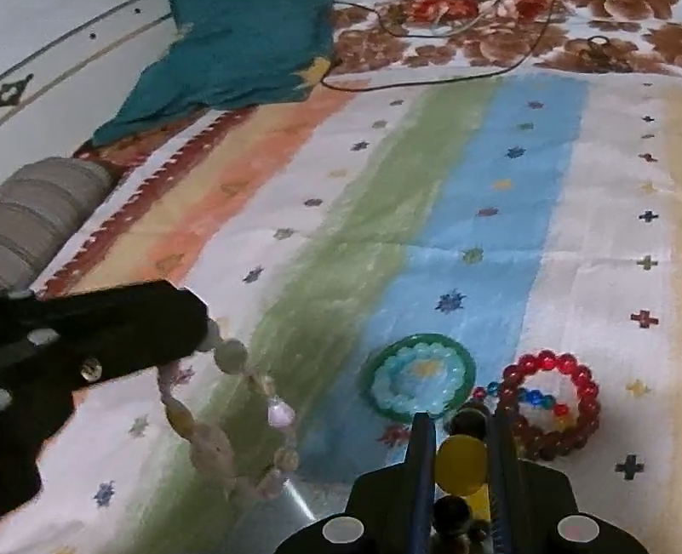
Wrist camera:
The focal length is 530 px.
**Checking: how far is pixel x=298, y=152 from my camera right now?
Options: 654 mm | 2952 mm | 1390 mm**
654 mm

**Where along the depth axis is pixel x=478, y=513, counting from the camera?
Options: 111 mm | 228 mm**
111 mm

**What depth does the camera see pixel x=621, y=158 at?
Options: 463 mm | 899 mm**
463 mm

